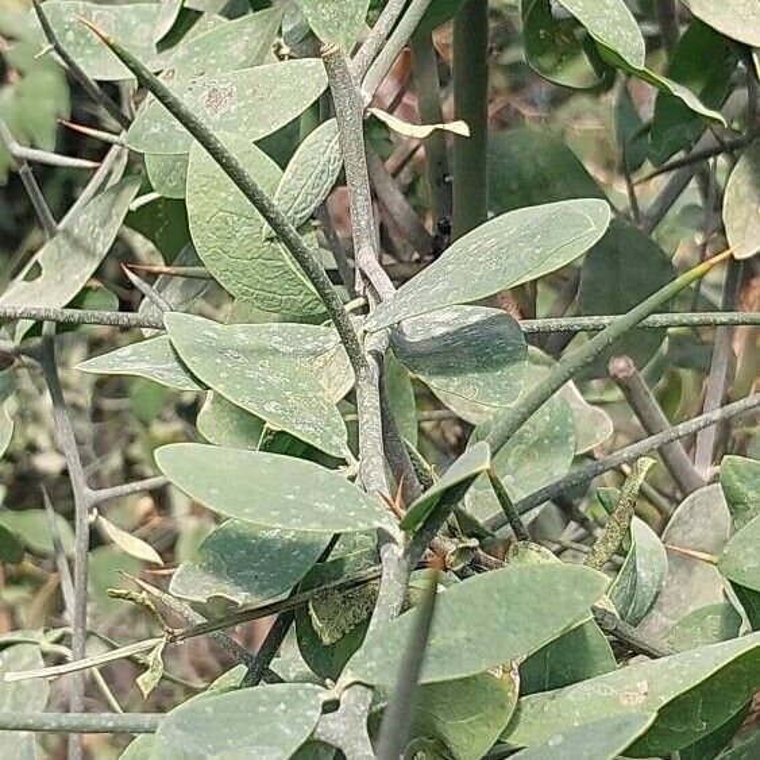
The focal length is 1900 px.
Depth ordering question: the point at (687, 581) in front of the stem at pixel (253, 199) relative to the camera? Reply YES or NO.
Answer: NO.
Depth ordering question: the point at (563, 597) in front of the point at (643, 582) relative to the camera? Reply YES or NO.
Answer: YES.
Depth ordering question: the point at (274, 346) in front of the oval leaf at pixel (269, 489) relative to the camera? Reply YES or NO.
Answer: NO.
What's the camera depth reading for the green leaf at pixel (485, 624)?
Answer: 28.0 cm.
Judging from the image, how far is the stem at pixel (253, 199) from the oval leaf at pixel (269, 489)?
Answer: 5.4 cm.
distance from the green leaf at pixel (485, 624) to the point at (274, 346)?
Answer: 9.9 cm.
